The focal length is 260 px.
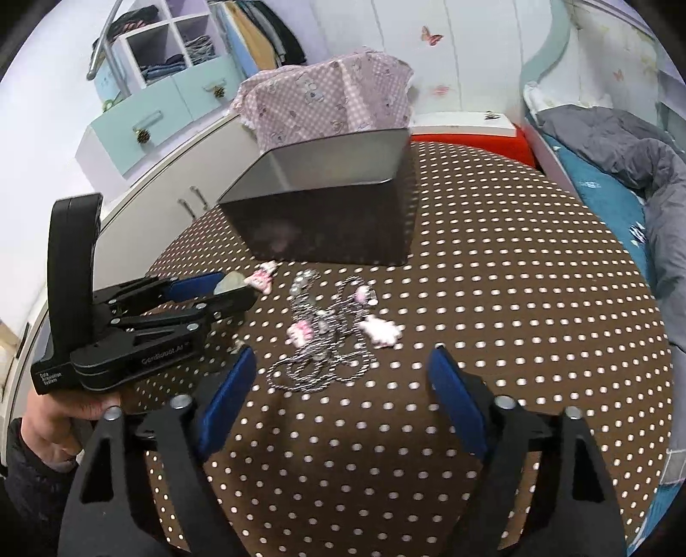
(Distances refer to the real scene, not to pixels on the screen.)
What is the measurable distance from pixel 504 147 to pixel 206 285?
1378 millimetres

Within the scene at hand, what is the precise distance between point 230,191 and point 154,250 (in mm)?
664

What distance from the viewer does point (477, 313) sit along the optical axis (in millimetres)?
143

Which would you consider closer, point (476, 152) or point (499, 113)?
point (476, 152)

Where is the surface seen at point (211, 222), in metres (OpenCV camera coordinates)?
(-0.177, -0.077, 0.323)

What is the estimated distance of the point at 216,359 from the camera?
174 millimetres

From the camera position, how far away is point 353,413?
12.7 cm

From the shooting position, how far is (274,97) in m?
0.843

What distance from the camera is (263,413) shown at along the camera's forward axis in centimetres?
13.9

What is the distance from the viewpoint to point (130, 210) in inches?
22.30

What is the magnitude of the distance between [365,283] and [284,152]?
147mm

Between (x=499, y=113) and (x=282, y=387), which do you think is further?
(x=499, y=113)

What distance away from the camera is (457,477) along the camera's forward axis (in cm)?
9.0

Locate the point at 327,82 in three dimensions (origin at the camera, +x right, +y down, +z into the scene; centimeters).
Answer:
(-5.1, -69.3, 74.2)

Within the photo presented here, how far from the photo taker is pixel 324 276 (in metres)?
0.199

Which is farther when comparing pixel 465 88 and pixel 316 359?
pixel 465 88

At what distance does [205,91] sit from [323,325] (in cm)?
114.7
